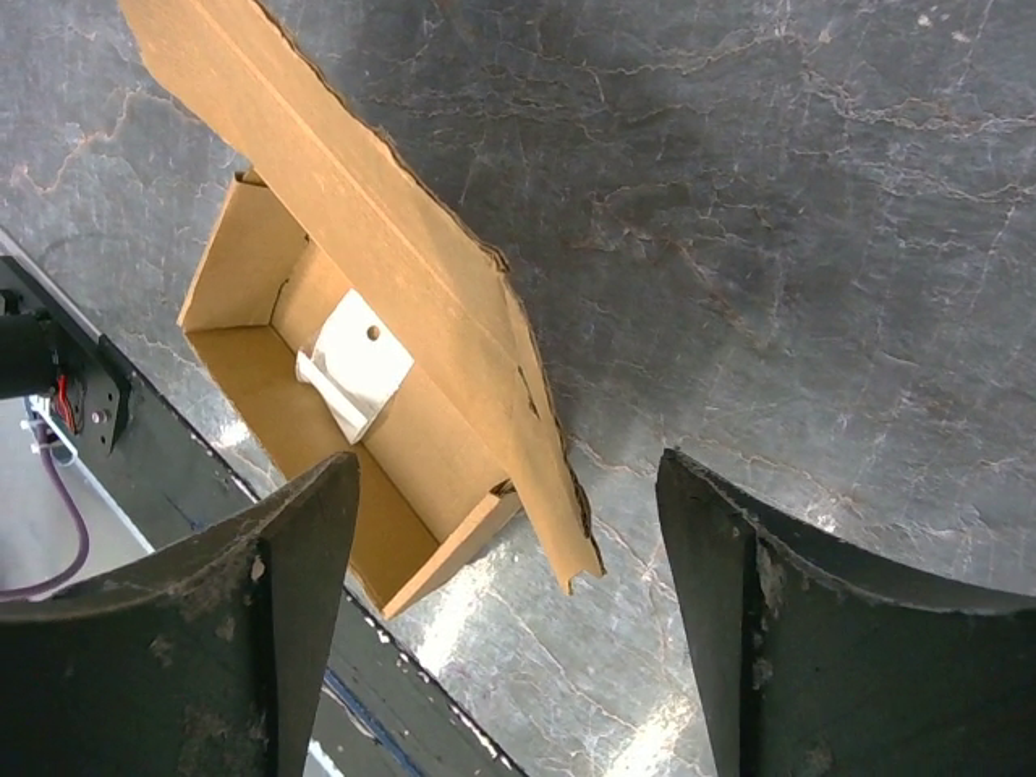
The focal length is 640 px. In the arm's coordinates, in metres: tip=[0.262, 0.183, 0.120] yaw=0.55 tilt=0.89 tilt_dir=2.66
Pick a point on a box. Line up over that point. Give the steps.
Box: pixel (332, 217)
Spot straight below the gripper: (660, 397)
Gap right in the picture: about -0.077 m
Gap up in the picture: about 0.065 m
Picture right, in the arm's axes = (cos(yaw), sin(yaw)) = (cos(0.55), sin(0.55)) = (0.853, 0.523)
Picture up, in the arm's axes = (-sin(yaw), cos(yaw)) = (-0.523, 0.853)
Move = gap right * picture right + gap up * picture up = -0.077 * (0.853, 0.523) + 0.065 * (-0.523, 0.853) = (-0.100, 0.015) m
Goal = tip + move = (0.262, 0.183) + (-0.100, 0.015) = (0.162, 0.198) m
Length of the move = sqrt((-0.100)^2 + 0.015^2) = 0.101 m
Lined up before moving (within 0.02 m)? 0.101 >= 0.02, so no
